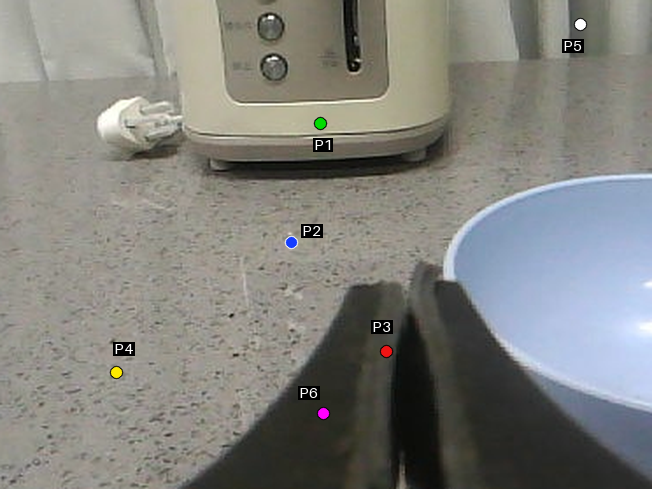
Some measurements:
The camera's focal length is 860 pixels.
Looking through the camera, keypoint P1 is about 0.442 metres away.
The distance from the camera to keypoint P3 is 0.098 metres.
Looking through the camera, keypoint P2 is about 0.393 metres away.
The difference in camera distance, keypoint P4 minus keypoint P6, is 0.226 metres.
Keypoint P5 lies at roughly 0.691 metres from the camera.
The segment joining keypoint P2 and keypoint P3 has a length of 0.297 metres.
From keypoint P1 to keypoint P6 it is 0.366 metres.
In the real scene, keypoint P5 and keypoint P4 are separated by 0.525 metres, point to point.
